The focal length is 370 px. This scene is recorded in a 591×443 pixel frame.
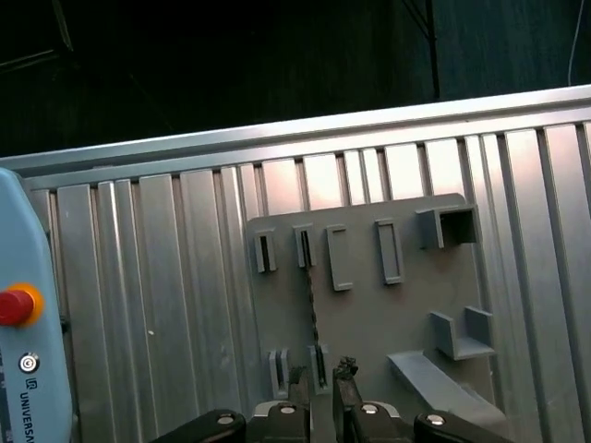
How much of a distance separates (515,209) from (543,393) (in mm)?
178

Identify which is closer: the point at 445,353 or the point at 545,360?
the point at 445,353

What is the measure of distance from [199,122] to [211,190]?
0.921 metres

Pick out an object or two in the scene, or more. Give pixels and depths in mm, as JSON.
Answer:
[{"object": "grey fixture", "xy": [370, 314], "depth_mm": 338}, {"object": "red button", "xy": [14, 305], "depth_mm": 290}]

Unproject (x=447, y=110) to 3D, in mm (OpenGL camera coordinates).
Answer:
(149, 113, -354)

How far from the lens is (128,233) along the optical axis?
34.6 centimetres

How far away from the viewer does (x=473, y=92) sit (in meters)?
1.180

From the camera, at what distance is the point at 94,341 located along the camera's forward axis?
340 mm

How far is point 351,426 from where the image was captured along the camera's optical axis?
11.4 centimetres

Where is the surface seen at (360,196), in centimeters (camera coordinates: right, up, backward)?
(6.3, 2.9, -34.9)

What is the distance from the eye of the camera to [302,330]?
33.8 centimetres

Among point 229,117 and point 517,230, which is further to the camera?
point 229,117

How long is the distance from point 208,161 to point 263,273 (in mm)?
119

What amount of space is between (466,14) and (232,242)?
50.61 inches

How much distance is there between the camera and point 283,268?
34.0 cm

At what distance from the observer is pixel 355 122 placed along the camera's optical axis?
1.157 feet

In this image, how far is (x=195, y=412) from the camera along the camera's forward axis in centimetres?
33.9

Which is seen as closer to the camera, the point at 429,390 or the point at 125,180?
the point at 429,390
